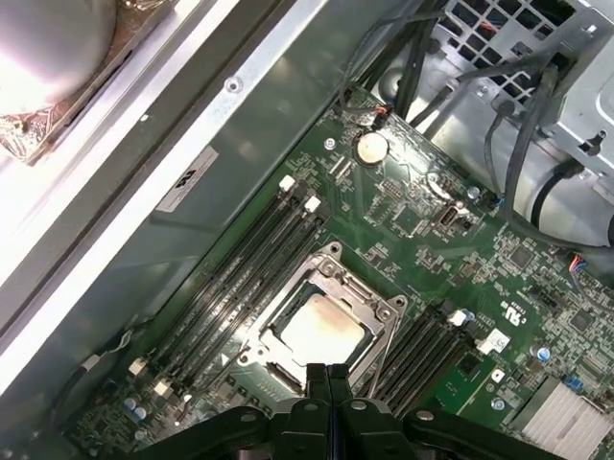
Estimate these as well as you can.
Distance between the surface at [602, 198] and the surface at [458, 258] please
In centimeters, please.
11.9 cm
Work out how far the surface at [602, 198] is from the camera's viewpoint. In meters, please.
0.267 m
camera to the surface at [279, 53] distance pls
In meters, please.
0.105 m
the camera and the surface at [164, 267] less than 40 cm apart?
yes
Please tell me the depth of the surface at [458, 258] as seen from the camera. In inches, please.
9.9 in
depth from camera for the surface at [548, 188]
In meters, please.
0.256 m
